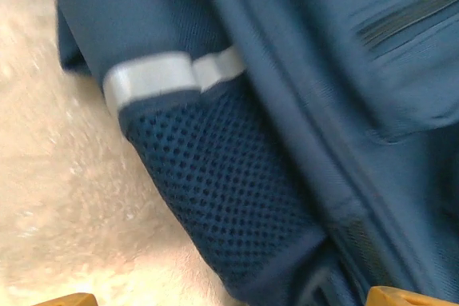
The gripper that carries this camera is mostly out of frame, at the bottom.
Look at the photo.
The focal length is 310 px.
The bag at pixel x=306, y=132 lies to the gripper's right.
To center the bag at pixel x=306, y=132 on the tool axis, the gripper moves 1 in to the right and 2 in up.
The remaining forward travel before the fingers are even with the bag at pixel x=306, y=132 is 1 in.
